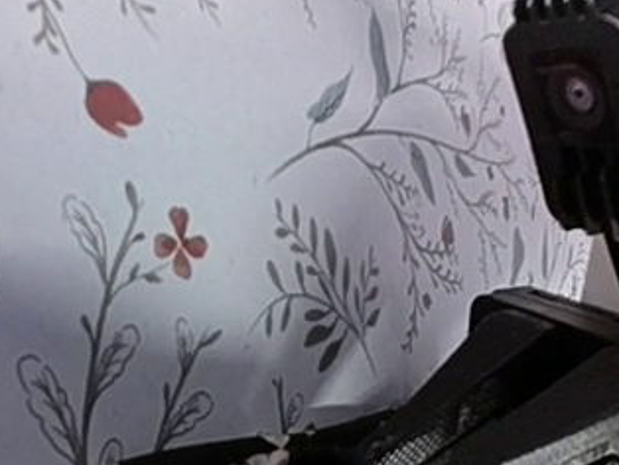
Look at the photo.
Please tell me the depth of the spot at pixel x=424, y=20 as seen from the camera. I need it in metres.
0.226 m
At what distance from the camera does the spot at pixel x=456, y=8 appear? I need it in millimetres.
259 mm
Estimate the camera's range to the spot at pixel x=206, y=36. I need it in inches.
4.9 in
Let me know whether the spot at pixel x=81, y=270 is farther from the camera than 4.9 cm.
Yes
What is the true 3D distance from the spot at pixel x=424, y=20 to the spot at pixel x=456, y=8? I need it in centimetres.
4.2 cm
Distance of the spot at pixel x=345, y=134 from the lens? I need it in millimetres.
168 mm
